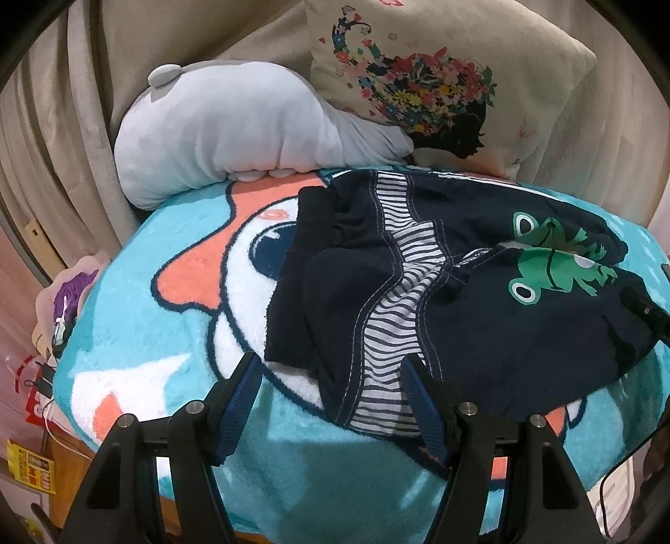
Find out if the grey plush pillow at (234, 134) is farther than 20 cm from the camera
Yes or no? yes
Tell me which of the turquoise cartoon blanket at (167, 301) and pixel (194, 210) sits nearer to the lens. the turquoise cartoon blanket at (167, 301)
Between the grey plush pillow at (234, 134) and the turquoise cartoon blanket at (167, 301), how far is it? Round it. 20 cm
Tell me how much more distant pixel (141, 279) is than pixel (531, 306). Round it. 6 cm
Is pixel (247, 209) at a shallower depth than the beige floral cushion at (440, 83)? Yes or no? no
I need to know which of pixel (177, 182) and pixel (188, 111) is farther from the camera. pixel (177, 182)
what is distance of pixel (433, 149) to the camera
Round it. 29 cm
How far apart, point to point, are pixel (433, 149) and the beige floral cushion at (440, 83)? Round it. 10 cm
